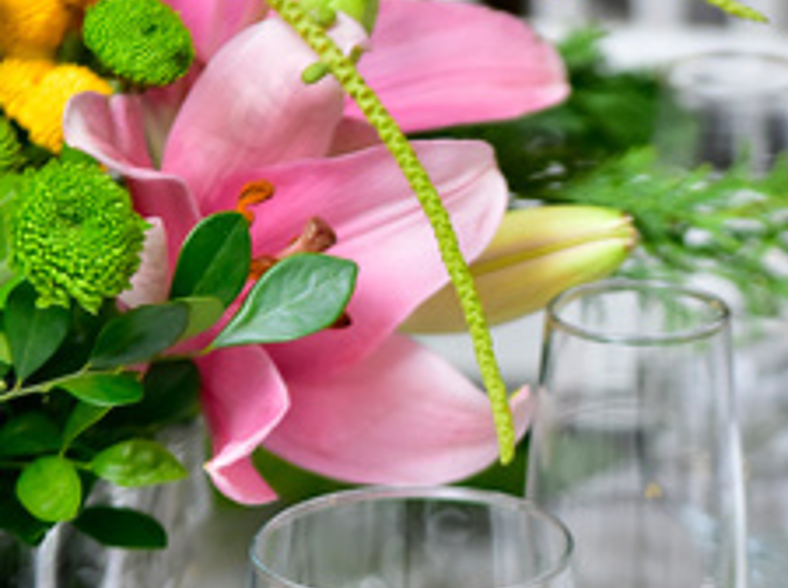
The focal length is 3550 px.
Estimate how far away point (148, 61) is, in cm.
78.7
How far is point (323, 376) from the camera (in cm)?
81.8
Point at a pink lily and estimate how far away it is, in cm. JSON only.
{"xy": [313, 208], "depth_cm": 80.4}
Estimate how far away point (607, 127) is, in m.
0.978
